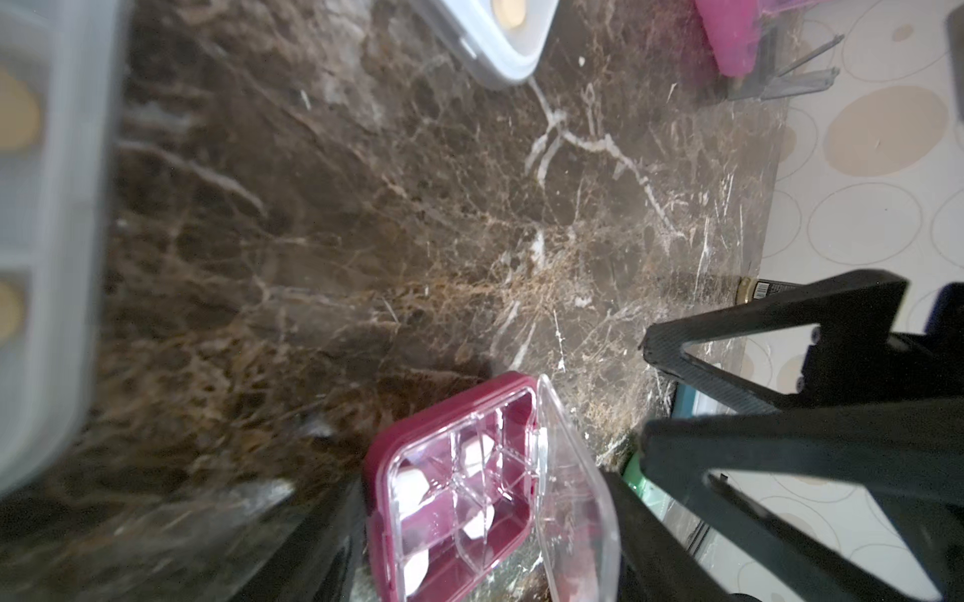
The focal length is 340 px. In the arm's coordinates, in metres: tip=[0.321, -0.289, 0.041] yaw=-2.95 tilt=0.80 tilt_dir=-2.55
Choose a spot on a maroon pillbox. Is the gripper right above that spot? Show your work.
Maroon pillbox: at (454, 485)
Spot straight below the gripper: (437, 460)
Error right in the picture ≈ 0.006 m
Error up in the picture ≈ -0.011 m
Picture right, in the arm's axes = (cos(yaw), sin(yaw)) = (cos(-2.95), sin(-2.95)) = (-0.982, -0.190)
Picture up, in the arm's axes = (-sin(yaw), cos(yaw)) = (0.190, -0.982)
Move = error right * picture right + error up * picture up = 0.006 * (-0.982, -0.190) + (-0.011) * (0.190, -0.982) = (-0.008, 0.010) m
Target = tip + move = (0.321, -0.289) + (-0.008, 0.010) = (0.313, -0.279) m
Distance to move = sqrt((-0.008)^2 + 0.010^2) = 0.013 m
Lined up (within 0.02 m)? 0.013 < 0.02, so yes
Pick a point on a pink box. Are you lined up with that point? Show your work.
Pink box: at (729, 35)
Spot straight below the gripper: (437, 460)
Error right in the picture ≈ 0.236 m
Error up in the picture ≈ 0.187 m
Picture right, in the arm's axes = (cos(yaw), sin(yaw)) = (cos(-2.95), sin(-2.95)) = (-0.982, -0.190)
Picture up, in the arm's axes = (-sin(yaw), cos(yaw)) = (0.190, -0.982)
Move = error right * picture right + error up * picture up = 0.236 * (-0.982, -0.190) + 0.187 * (0.190, -0.982) = (-0.196, -0.228) m
Target = tip + move = (0.321, -0.289) + (-0.196, -0.228) = (0.125, -0.517) m
Distance to move = sqrt((-0.196)^2 + (-0.228)^2) = 0.301 m
Lined up (within 0.02 m)? 0.301 >= 0.02, so no
